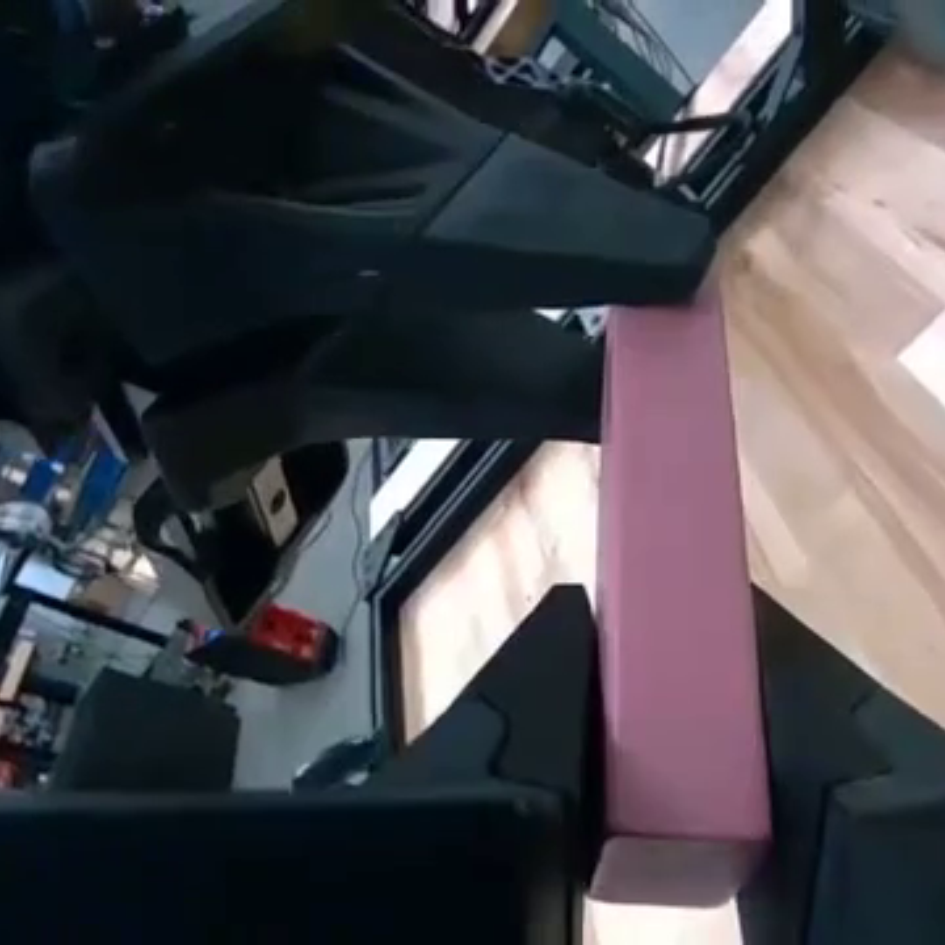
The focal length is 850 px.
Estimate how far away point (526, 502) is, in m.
0.616
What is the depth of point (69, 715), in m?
3.537
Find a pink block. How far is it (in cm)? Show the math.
Position in the image: (675, 605)
Edges: (600, 596), (750, 599)
Size in pixels = sqrt((750 - 600)^2 + (599 - 596)^2) = 150 px
Actual size: about 1.5 cm
Depth = focal length * actual size / size in pixels = 850 * 1.5 / 150 = 8.5 cm
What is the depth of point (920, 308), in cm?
39.7
